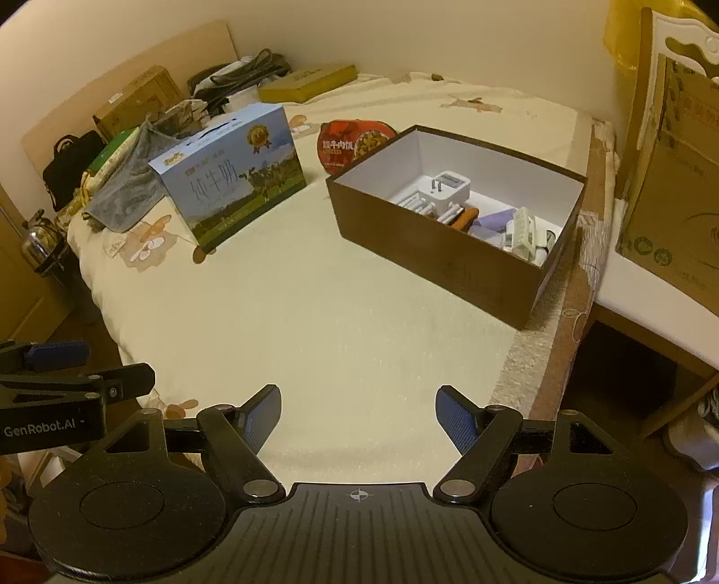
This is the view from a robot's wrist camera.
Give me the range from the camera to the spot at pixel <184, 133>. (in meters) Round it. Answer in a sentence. Relative to the camera, the spot at pixel <184, 133> sits at a depth of 1.08 meters.
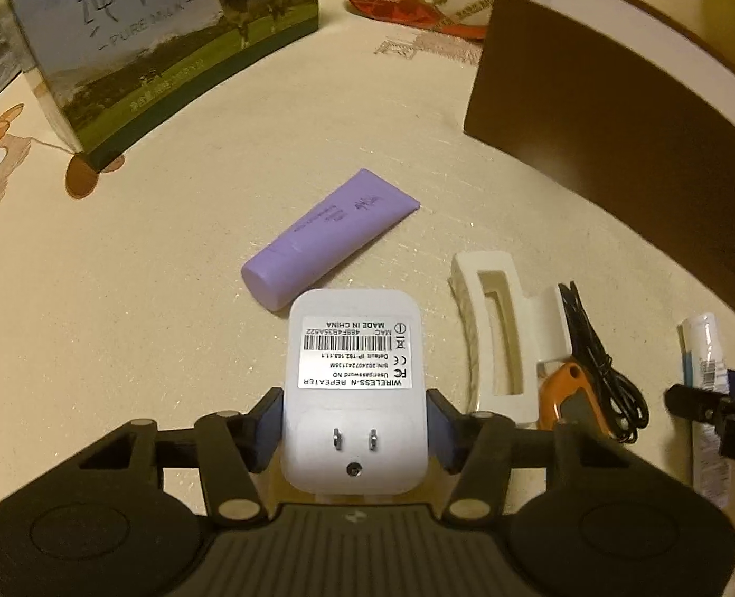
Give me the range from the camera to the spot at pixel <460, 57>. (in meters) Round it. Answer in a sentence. Relative to the camera, the spot at pixel <460, 57> sits at a depth of 0.33 meters.
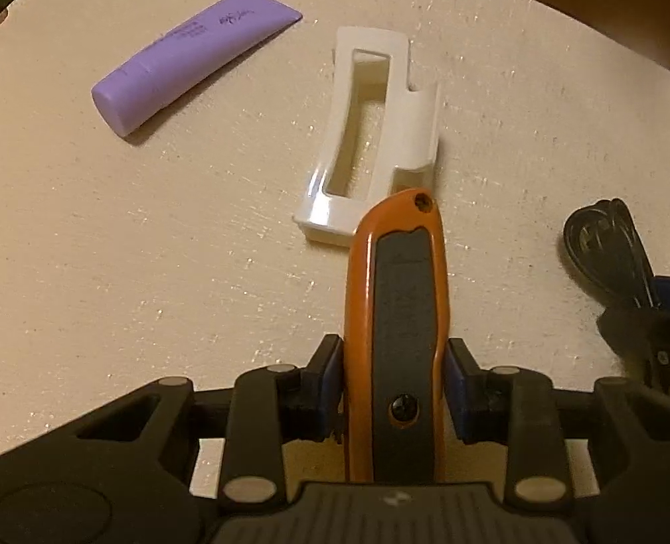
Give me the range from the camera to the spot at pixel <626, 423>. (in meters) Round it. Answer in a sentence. Relative to the camera, the spot at pixel <626, 423> sits at a depth of 0.07 meters.
